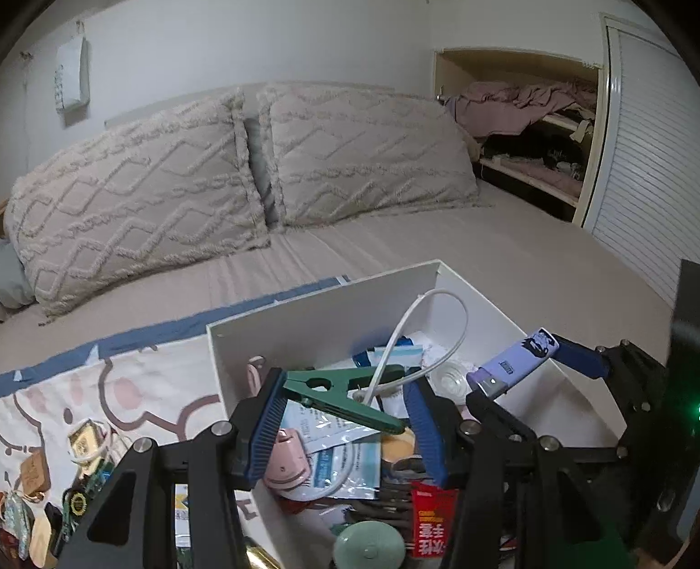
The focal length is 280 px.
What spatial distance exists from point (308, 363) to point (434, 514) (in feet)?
0.679

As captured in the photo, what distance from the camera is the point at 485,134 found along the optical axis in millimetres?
910

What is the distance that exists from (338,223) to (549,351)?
0.586 meters

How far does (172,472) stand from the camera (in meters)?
0.055

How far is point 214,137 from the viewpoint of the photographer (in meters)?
0.495

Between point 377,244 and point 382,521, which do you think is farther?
point 377,244

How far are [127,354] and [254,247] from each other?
379 millimetres

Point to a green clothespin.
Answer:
[342,394]

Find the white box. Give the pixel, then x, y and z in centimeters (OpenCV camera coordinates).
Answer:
(301, 324), at (-4.8, 3.9, 27.1)

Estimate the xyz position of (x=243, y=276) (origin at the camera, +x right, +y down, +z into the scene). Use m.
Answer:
(-0.205, -0.018, 0.509)

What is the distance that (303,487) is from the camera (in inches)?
7.07

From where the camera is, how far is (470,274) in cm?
50.8

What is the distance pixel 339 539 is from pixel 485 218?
0.823m

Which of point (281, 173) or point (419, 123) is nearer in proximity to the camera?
point (281, 173)

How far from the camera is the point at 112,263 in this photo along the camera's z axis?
438 mm

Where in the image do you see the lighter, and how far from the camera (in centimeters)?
[514, 360], 15.1 centimeters

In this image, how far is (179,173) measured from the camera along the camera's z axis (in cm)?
47.4

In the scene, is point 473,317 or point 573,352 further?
point 473,317

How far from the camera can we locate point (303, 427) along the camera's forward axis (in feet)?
0.722

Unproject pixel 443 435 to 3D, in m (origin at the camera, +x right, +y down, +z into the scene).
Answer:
(0.029, 0.045, 0.072)

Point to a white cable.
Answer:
(419,319)
